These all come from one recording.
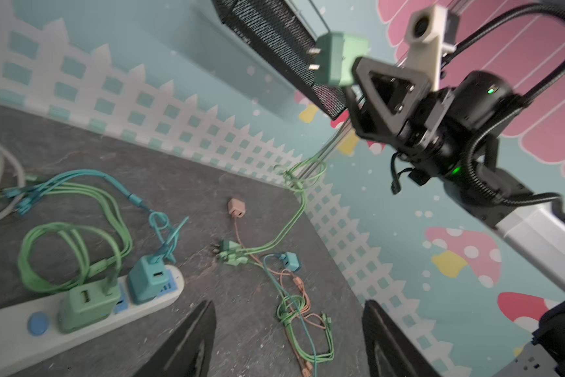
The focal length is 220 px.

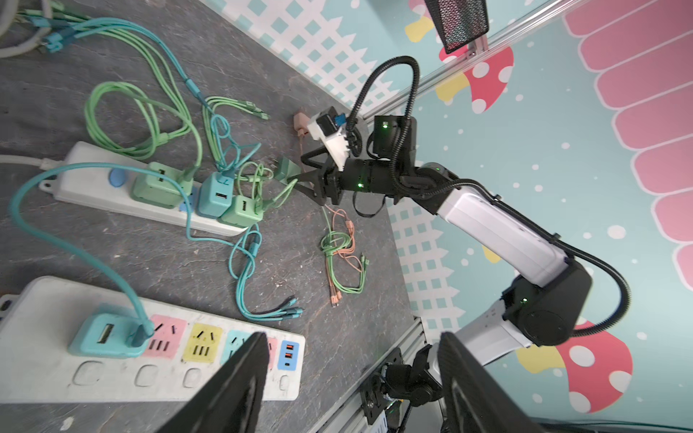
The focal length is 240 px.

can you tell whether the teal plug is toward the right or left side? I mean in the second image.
Left

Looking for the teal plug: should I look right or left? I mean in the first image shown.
Left

